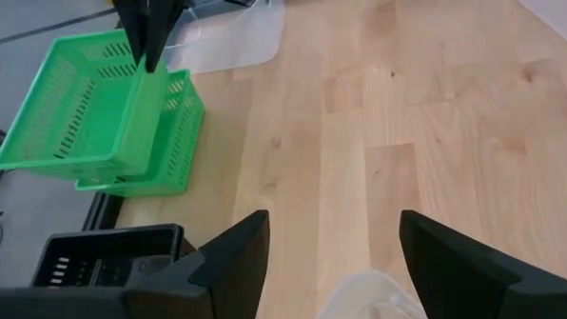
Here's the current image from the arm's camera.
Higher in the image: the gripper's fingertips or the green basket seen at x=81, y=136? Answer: the green basket seen at x=81, y=136
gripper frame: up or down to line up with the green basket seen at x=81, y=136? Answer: down
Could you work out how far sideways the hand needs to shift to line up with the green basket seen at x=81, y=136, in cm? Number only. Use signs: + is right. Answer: -27
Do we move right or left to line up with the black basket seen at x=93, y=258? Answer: left
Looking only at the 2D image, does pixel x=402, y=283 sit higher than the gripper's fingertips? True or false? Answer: false
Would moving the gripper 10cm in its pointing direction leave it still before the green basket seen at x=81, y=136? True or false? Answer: true
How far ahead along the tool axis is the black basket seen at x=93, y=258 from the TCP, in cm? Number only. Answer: 18
